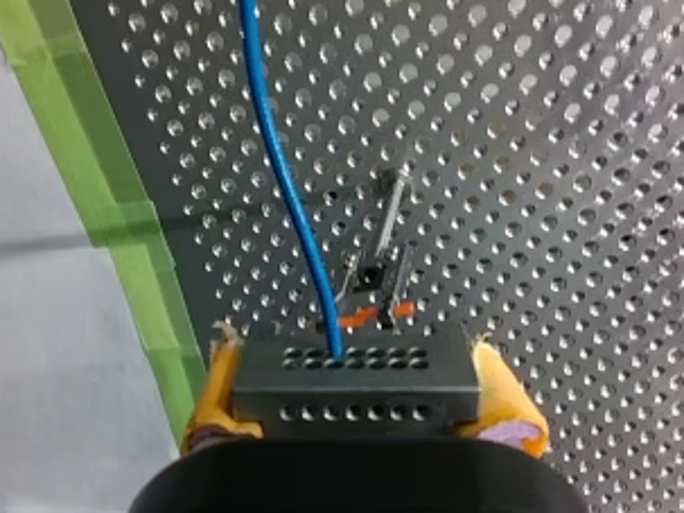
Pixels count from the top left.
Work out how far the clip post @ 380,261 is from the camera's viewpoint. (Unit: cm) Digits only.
29.0

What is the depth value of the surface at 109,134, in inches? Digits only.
16.2

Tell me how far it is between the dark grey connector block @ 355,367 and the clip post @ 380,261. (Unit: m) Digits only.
0.167

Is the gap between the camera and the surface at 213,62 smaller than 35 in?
yes

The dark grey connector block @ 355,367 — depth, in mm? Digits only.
125

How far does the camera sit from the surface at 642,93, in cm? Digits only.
35.3

